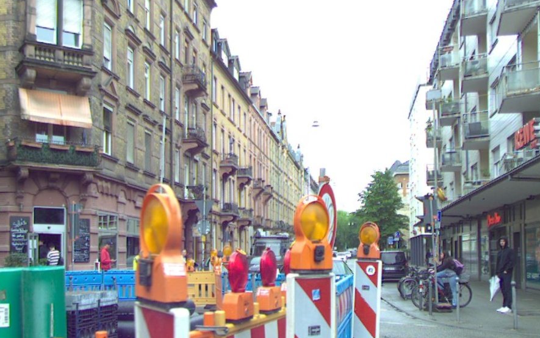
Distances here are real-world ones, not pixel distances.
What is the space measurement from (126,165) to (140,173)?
74.1 inches

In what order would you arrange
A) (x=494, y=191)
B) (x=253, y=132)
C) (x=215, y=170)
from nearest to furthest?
(x=494, y=191) < (x=215, y=170) < (x=253, y=132)

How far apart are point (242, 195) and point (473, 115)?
2537 centimetres

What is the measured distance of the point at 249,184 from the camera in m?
58.0

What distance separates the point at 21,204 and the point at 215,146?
2458 centimetres

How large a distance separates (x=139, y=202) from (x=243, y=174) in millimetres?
24000

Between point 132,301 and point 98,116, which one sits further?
point 98,116

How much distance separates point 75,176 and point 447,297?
45.1ft

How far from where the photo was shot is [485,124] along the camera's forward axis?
30.8 metres

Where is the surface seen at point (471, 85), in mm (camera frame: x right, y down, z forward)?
(9394, -3720, 30544)

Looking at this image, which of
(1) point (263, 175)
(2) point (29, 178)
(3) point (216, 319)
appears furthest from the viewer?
(1) point (263, 175)

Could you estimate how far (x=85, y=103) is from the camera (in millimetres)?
22571

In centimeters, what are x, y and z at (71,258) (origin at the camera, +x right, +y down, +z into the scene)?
(-752, 321, 2204)

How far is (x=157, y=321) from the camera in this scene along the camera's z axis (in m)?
6.99

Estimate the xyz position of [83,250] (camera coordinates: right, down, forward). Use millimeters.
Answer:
(-7142, 2971, 22285)

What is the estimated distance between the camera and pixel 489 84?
1196 inches

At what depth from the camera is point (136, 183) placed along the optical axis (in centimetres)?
2790

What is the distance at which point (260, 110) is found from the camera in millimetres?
69463

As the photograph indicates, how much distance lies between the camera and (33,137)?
71.3 ft

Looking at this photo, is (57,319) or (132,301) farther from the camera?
(132,301)

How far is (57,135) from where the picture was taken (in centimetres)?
2303

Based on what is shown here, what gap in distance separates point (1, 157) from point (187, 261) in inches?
667

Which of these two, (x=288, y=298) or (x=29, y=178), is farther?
(x=29, y=178)
